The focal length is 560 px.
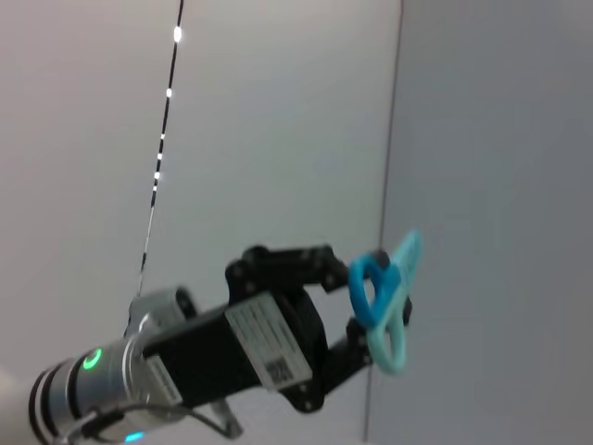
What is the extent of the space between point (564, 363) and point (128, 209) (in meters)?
0.54

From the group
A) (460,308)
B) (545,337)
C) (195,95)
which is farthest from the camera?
(195,95)

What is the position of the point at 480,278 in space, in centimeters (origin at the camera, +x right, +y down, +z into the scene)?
(21.0, 6.5, 66.7)

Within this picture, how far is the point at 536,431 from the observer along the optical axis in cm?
56.4

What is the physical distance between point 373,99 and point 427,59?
0.10m

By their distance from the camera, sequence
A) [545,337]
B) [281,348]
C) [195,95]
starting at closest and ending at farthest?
1. [281,348]
2. [545,337]
3. [195,95]

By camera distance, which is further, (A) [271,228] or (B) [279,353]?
(A) [271,228]

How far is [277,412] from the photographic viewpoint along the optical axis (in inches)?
31.42

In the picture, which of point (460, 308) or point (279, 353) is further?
point (460, 308)

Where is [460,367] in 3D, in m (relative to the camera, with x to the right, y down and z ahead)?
(0.188, 0.171, 0.672)

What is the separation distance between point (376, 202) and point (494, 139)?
0.23 metres

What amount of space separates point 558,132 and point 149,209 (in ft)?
1.66

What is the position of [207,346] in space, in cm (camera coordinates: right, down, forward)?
(-5.9, 7.6, 34.9)

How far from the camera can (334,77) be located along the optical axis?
856 millimetres

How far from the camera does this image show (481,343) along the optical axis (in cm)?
65.0

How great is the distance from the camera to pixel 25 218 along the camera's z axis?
0.69 meters

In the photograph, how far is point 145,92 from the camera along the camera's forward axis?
758mm

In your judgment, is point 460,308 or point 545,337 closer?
point 545,337

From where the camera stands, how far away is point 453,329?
2.277ft

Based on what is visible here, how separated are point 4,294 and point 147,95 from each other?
0.31 metres

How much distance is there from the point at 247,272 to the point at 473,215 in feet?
1.45

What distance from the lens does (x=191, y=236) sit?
2.533 feet

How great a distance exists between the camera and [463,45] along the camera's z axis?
766 millimetres
